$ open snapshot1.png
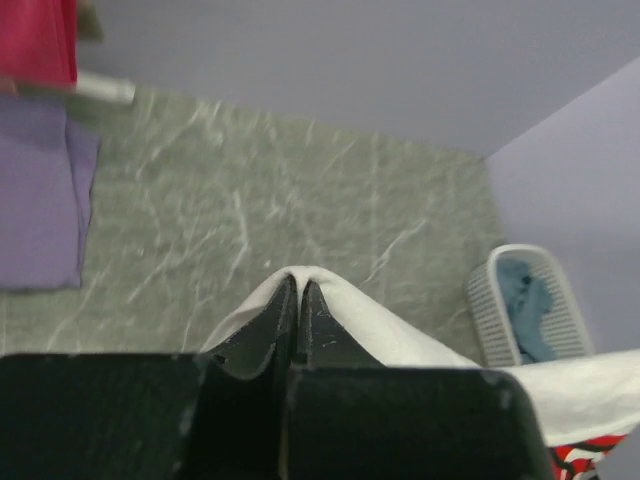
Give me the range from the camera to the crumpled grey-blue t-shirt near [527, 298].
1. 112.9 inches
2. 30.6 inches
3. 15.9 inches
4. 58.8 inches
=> 2. 30.6 inches
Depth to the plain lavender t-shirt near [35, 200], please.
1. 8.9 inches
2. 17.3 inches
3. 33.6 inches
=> 2. 17.3 inches
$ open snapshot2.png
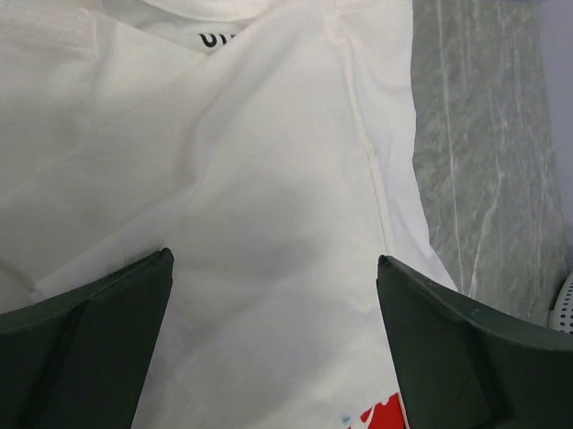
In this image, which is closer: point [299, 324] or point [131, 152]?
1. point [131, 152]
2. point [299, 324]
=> 1. point [131, 152]
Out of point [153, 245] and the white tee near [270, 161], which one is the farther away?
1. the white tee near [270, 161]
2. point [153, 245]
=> 1. the white tee near [270, 161]
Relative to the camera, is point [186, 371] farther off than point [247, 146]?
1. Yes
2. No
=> 2. No
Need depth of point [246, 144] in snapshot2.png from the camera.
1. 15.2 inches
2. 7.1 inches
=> 2. 7.1 inches
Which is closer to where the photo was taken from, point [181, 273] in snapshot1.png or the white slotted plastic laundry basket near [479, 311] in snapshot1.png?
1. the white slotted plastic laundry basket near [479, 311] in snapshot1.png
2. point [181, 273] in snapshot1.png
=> 2. point [181, 273] in snapshot1.png
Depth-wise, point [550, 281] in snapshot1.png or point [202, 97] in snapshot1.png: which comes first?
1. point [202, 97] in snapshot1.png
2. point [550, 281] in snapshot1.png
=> 1. point [202, 97] in snapshot1.png
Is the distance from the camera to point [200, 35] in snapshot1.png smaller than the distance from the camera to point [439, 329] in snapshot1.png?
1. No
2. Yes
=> 2. Yes
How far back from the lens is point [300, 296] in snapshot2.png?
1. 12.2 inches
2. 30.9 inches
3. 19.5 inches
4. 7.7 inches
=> 4. 7.7 inches
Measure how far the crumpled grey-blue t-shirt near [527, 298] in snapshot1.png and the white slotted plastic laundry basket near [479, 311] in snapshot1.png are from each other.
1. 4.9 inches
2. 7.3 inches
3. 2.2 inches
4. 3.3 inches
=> 1. 4.9 inches
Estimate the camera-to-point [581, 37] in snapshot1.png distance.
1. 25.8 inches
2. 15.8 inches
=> 1. 25.8 inches
